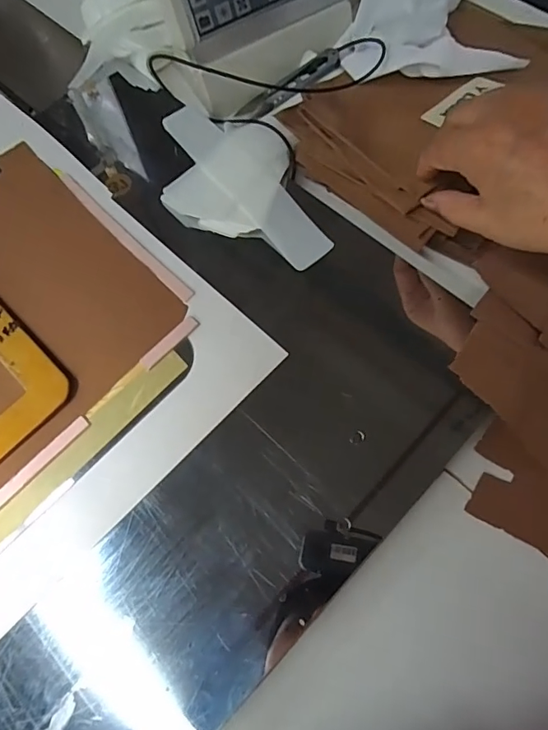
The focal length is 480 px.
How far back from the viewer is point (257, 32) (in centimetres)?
40.5

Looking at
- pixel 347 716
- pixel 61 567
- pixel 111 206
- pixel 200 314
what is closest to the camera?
pixel 347 716

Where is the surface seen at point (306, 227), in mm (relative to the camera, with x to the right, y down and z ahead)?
(24, -103, 363)

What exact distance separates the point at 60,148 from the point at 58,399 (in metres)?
0.229

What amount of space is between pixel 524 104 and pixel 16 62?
0.662 m

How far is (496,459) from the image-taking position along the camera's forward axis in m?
0.315

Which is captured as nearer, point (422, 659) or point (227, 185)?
point (422, 659)

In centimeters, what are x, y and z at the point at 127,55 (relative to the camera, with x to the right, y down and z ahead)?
(-13.3, -28.3, 44.1)

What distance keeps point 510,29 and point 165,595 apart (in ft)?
1.625

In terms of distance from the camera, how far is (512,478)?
1.022ft

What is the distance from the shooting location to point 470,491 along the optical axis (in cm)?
31.0

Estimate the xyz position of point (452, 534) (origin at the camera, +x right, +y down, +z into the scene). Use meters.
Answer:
(0.111, 0.105, 0.299)

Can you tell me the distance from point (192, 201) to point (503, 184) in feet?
0.740

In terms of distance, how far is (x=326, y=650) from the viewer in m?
0.285

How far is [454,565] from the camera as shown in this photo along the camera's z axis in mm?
294

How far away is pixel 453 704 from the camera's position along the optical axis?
0.886 feet

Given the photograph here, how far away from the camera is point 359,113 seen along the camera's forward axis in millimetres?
380

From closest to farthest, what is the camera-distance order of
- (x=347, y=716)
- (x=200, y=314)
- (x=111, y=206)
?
(x=347, y=716), (x=200, y=314), (x=111, y=206)

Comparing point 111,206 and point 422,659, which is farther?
point 111,206

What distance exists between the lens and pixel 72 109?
16.83 inches

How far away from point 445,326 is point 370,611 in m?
0.230

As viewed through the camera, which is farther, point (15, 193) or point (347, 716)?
point (15, 193)
